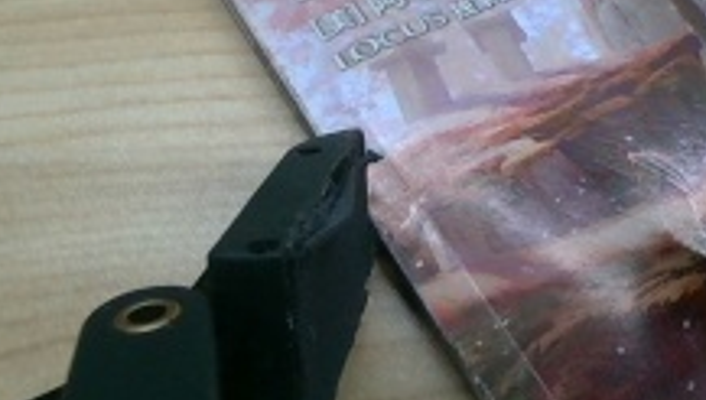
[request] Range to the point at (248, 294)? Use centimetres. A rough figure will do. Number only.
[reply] 7
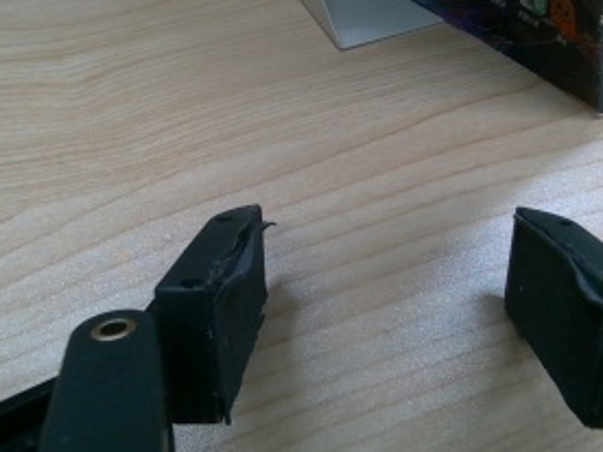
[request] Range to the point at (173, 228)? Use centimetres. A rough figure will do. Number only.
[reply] 12
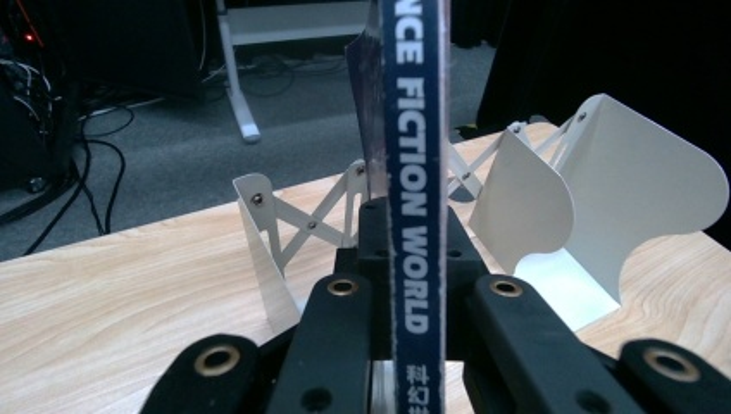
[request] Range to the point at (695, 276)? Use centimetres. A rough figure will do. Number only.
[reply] 42
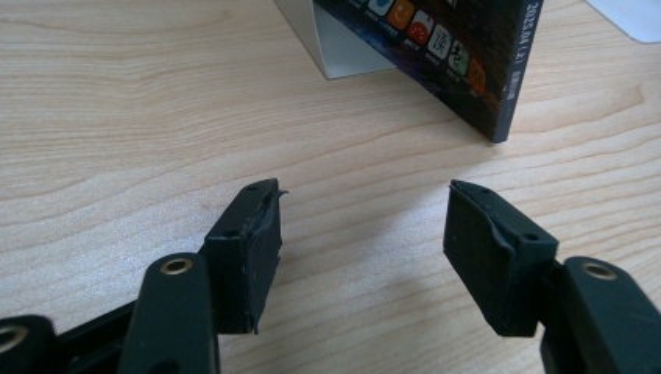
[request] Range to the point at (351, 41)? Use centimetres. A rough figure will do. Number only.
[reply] 18
